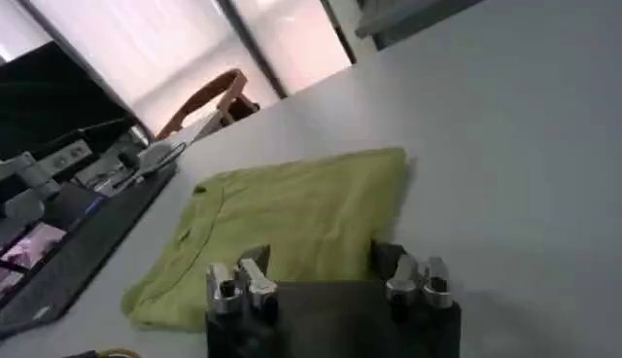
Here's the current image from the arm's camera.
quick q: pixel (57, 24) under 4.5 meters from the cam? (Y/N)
Y

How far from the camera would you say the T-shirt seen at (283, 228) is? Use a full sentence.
Along the camera's viewing axis, the T-shirt seen at (283, 228) is 0.285 meters out.

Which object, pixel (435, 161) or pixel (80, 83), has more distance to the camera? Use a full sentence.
Between pixel (435, 161) and pixel (80, 83), the object deeper in the scene is pixel (80, 83).

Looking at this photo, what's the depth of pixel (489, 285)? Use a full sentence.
The depth of pixel (489, 285) is 0.170 meters.

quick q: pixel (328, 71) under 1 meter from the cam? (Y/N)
N

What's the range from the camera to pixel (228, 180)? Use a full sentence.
Along the camera's viewing axis, pixel (228, 180) is 0.417 meters out.

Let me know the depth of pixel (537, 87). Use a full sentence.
In this image, the depth of pixel (537, 87) is roughly 0.269 meters.

